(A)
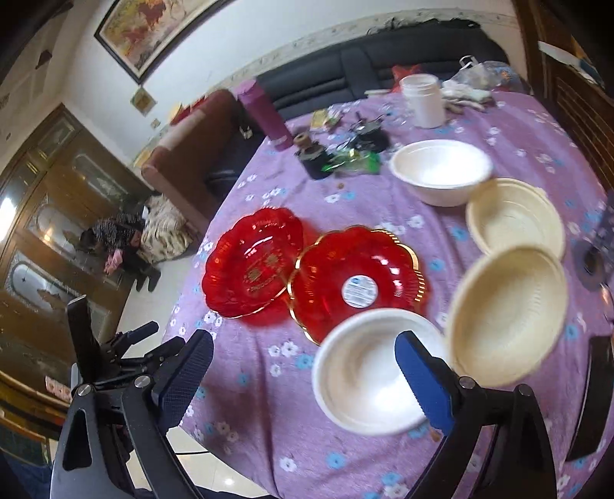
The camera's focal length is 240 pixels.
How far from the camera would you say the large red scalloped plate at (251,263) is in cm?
around 41.9 centimeters
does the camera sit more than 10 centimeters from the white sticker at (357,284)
yes
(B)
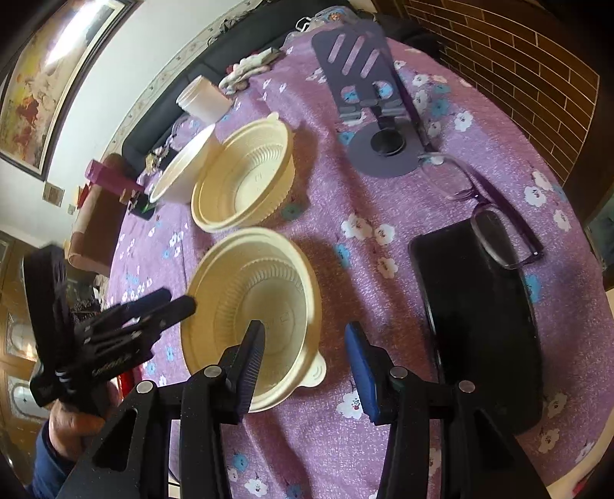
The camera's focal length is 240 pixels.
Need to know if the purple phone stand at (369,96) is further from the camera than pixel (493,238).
yes
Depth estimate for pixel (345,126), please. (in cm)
around 23.3 centimeters
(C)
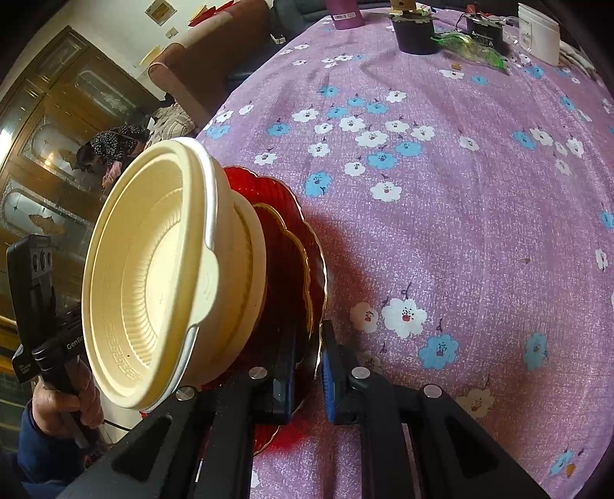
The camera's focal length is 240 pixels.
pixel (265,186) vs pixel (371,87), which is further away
pixel (371,87)
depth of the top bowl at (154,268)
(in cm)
around 14.8 centimeters
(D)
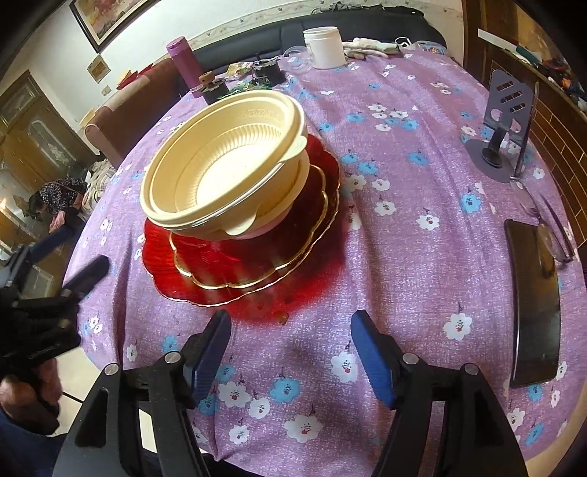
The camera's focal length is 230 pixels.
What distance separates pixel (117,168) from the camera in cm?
around 115.6 centimeters
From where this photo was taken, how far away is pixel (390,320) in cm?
around 15.2 centimeters
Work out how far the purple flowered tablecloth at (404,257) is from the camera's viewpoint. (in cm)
around 17.3 centimeters
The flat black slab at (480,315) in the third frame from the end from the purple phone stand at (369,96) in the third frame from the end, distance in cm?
around 18.0 centimeters
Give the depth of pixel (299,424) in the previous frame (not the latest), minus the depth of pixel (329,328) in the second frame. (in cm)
-6.2 centimeters
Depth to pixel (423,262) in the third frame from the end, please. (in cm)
around 15.1 centimeters
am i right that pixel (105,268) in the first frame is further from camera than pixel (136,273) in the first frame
no
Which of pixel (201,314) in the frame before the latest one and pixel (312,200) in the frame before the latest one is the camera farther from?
pixel (312,200) in the frame before the latest one
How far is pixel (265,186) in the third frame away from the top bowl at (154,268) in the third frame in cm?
around 10.1 centimeters
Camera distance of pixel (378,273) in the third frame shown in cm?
around 14.1 centimeters
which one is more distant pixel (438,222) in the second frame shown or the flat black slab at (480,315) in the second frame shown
pixel (438,222) in the second frame shown
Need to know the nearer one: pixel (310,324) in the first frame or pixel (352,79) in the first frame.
pixel (310,324) in the first frame
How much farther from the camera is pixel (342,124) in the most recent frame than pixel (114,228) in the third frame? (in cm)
13.8 centimeters
